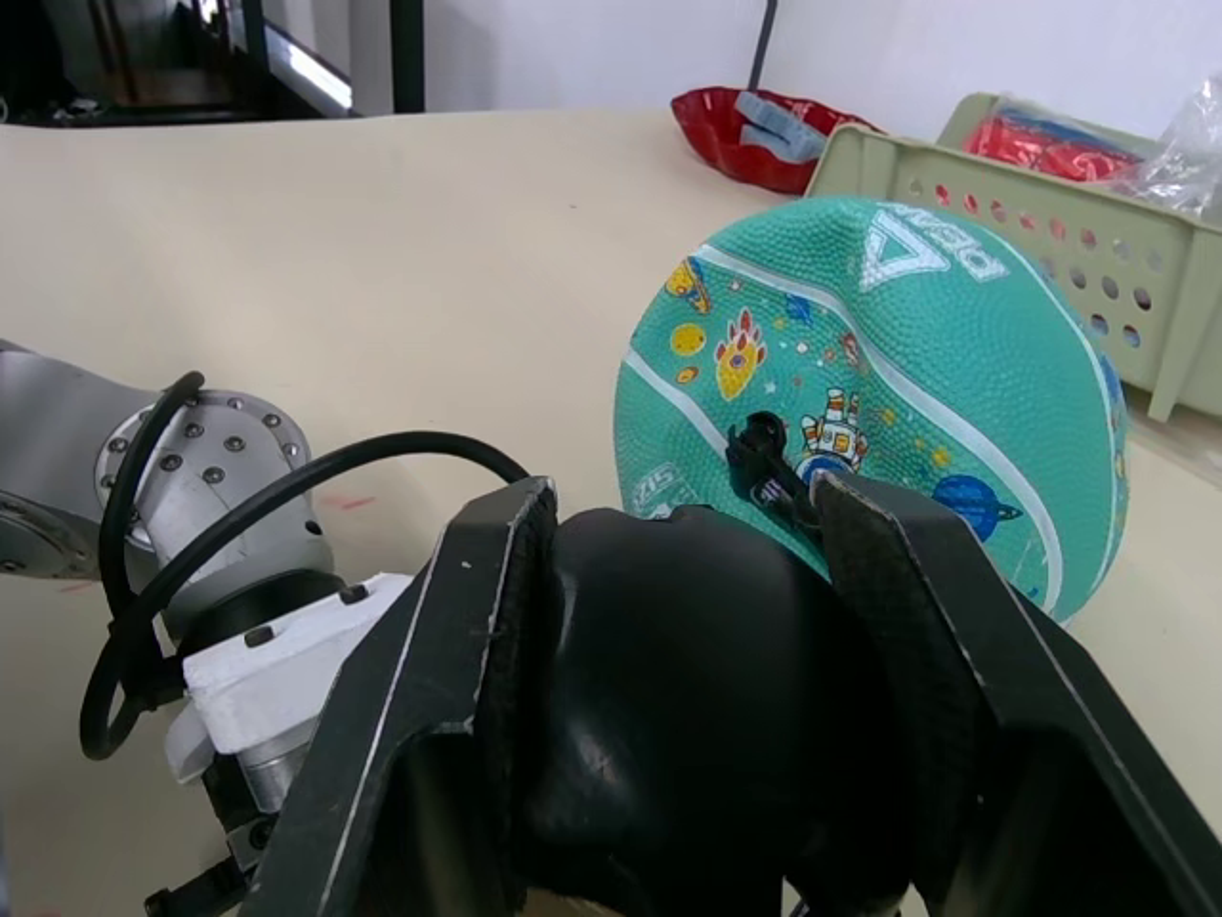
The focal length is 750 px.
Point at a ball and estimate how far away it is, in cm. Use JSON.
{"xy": [898, 400], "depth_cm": 21.4}
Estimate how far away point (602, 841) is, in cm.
6.1
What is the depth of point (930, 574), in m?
0.066
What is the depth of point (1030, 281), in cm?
21.2
